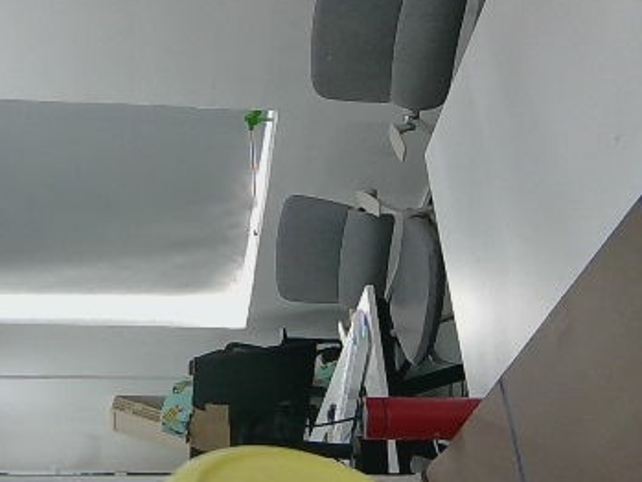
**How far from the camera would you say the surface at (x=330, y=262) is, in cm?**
Somewhere near 326.6 centimeters.

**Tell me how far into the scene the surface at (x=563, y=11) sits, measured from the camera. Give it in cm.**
Roughly 118.8 centimeters from the viewpoint.

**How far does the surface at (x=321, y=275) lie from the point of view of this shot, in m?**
I'd say 3.273 meters.

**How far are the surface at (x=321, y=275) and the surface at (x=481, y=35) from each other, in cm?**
Close to 185.7 centimeters.

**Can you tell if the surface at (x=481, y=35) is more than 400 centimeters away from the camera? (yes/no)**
no

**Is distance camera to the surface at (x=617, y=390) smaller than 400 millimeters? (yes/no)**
no

